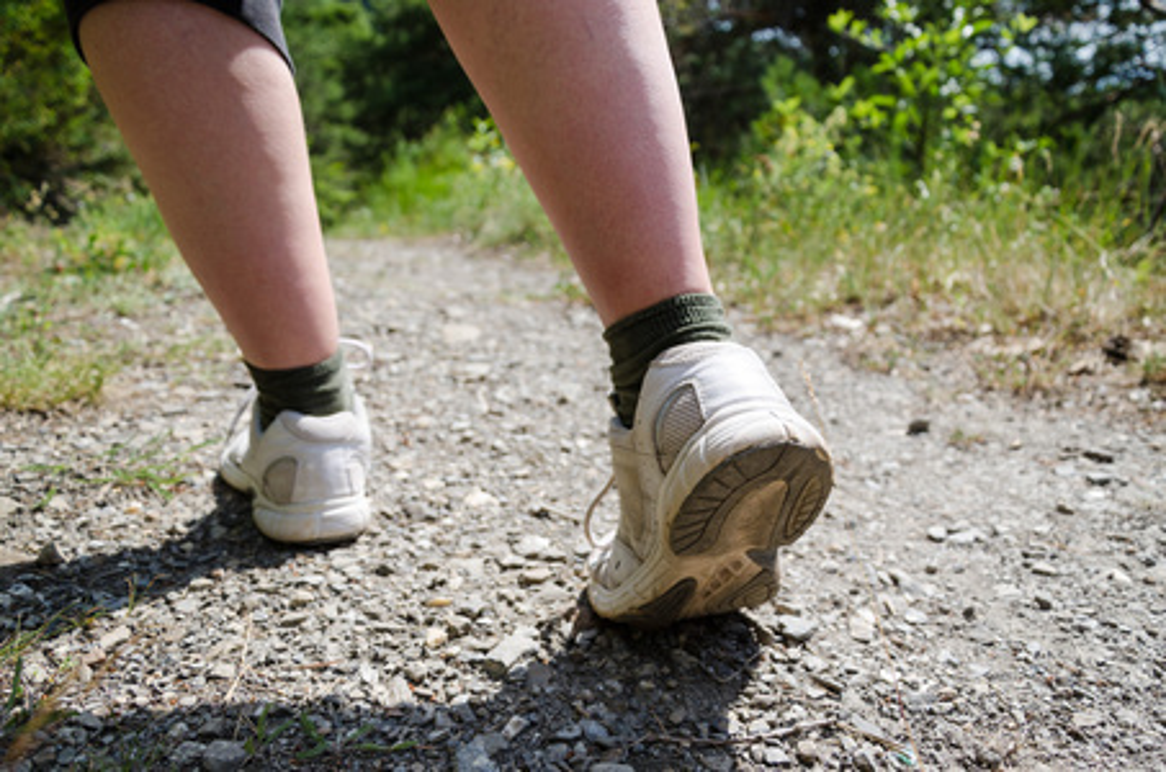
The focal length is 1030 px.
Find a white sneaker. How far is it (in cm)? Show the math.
Pixel: (706, 490)
Edge pixels: (655, 626), (755, 356)
Size in pixels = √((755 - 655)² + (626 - 356)²) = 288 px
True size ≈ 15.6 cm
Distance from the camera = focal length × true size / size in pixels = 1030 × 15.6 / 288 = 55.8 cm
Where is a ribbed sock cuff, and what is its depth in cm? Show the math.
Pixel: (657, 340)
Edge pixels: (613, 379), (714, 297)
Size in pixels = √((714 - 613)² + (379 - 297)²) = 130 px
True size ≈ 7.2 cm
Distance from the camera = focal length × true size / size in pixels = 1030 × 7.2 / 130 = 57.0 cm
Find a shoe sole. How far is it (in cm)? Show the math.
Pixel: (734, 533)
Edge pixels: (647, 626), (814, 449)
Size in pixels = √((814 - 647)² + (626 - 449)²) = 243 px
True size ≈ 13.2 cm
Distance from the camera = focal length × true size / size in pixels = 1030 × 13.2 / 243 = 56.0 cm
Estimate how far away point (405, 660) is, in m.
0.642
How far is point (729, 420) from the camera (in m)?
0.533
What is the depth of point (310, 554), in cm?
76.1
